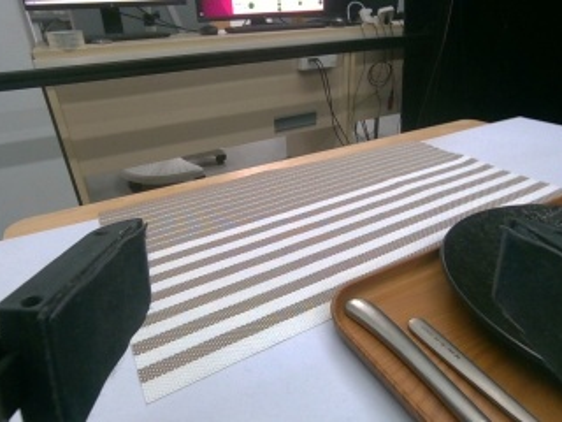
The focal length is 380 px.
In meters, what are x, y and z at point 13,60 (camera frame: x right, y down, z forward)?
(-0.814, -0.457, 1.147)

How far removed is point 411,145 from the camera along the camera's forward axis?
1.844 feet

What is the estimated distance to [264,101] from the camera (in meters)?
1.548

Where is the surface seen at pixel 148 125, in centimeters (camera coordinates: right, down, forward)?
(-48.0, -30.9, 137.8)

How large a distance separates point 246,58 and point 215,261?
942 mm

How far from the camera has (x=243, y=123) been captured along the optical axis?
1.552 m

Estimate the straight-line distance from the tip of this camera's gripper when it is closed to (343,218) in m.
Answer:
0.262

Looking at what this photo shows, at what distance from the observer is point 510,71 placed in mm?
1305

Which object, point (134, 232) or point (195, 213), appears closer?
point (134, 232)

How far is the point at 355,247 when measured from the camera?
326 millimetres

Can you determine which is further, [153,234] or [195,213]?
[195,213]

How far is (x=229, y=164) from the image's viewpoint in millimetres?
2245

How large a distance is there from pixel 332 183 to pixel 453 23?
1.272m

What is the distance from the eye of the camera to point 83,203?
133.3 centimetres

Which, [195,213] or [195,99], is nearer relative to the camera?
[195,213]

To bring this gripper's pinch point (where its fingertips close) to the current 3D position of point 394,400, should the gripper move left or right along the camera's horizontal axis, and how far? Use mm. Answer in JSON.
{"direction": "right", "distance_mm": 50}

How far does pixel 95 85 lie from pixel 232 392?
1.295 m

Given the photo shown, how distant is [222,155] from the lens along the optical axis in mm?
2246

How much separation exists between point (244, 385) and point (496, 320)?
5.69 inches

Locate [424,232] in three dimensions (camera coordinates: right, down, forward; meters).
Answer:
(0.129, 0.020, 0.342)

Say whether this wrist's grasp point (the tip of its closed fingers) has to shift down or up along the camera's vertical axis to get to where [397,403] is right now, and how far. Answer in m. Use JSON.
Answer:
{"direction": "down", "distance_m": 0.092}

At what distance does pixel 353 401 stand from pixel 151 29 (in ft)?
6.457

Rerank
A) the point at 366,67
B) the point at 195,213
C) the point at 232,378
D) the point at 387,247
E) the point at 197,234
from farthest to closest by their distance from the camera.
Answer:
the point at 366,67, the point at 195,213, the point at 197,234, the point at 387,247, the point at 232,378

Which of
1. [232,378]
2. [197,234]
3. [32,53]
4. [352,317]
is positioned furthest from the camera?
[32,53]

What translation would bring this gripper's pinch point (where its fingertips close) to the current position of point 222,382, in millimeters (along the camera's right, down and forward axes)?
(-42, 88, 99)

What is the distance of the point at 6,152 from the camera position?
1154mm

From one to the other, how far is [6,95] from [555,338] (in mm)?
1390
